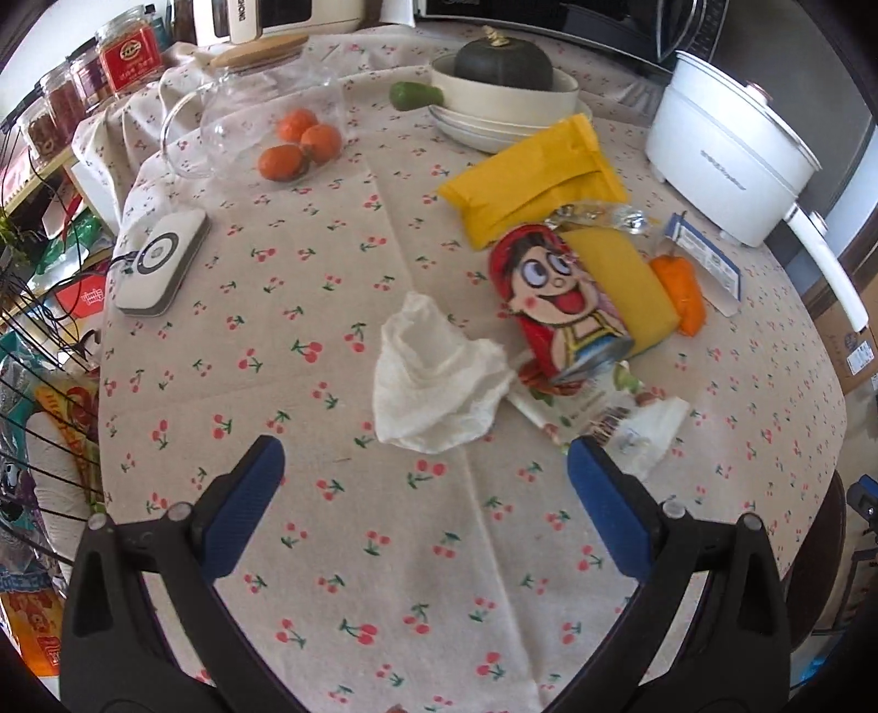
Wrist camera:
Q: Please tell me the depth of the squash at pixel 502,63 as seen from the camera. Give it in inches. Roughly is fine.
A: Looks like 9 inches.
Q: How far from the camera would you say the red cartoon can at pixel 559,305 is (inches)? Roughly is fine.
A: 6 inches, roughly.
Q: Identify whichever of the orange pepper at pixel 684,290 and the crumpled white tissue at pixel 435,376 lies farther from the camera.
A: The orange pepper, I'd say.
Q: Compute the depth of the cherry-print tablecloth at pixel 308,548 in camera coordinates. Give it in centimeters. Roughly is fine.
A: That's 13 centimeters.
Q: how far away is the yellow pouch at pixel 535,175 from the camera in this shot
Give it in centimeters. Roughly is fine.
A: About 19 centimeters.
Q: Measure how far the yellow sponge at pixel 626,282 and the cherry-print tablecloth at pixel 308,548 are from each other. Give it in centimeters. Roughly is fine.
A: They're about 23 centimeters apart.
